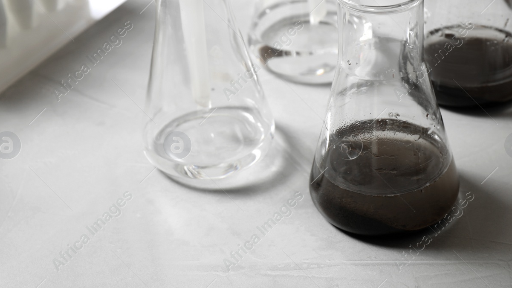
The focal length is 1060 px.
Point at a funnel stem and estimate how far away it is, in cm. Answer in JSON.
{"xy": [195, 43], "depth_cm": 49.2}
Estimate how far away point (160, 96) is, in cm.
51.4
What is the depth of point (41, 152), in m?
0.536
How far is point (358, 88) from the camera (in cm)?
45.5
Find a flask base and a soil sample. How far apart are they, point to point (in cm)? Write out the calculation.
Flask base: pixel (210, 144), depth ≈ 51.3 cm
Soil sample: pixel (384, 177), depth ≈ 44.8 cm
Gap in the image plane ≈ 7.7 cm
Depth gap = 51.3 - 44.8 = 6.5 cm
Straight-line distance = sqrt(gap in the image plane^2 + depth gap^2) = sqrt(7.7^2 + 6.5^2) = 10.1 cm
